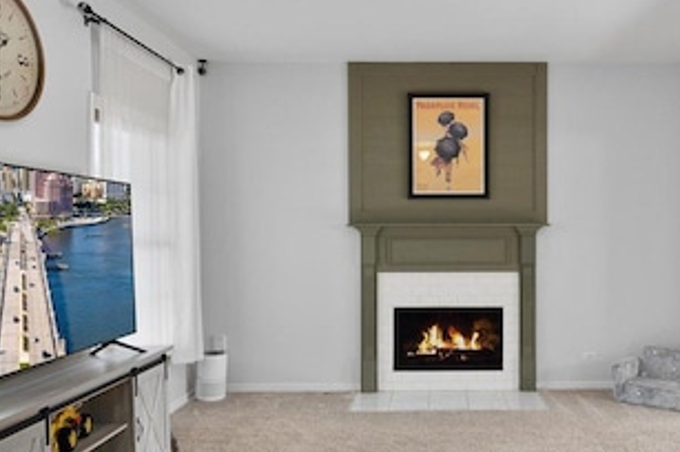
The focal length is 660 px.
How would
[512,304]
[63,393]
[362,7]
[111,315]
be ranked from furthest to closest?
[512,304] > [362,7] > [111,315] > [63,393]

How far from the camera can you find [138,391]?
354cm

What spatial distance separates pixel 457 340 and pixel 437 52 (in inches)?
94.1

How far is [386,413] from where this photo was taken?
4896 millimetres

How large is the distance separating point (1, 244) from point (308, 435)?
2.40 metres

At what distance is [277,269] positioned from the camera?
5709 mm

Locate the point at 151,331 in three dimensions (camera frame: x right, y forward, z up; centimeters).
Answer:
(-123, 467, -72)

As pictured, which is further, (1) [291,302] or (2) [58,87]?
(1) [291,302]

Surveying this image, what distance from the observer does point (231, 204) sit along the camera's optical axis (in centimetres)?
577

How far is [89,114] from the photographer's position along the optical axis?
4000mm

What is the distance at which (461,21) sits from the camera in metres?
4.39

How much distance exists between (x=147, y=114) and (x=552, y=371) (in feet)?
12.2

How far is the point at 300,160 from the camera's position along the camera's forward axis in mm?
5703

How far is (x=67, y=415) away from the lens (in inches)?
130

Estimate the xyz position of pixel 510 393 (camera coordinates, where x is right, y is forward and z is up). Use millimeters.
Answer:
(1432, 5282, -1399)

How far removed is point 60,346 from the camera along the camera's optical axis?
3.10 metres

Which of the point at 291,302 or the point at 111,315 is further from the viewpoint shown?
the point at 291,302

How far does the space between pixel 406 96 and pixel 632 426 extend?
315 cm

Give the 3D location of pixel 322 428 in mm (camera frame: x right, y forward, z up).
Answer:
(-101, 4596, -1414)

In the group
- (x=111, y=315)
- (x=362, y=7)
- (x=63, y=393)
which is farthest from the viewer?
(x=362, y=7)

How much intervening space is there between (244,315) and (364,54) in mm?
2390

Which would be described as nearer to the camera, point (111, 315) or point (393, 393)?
point (111, 315)

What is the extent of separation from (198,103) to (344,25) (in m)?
1.60
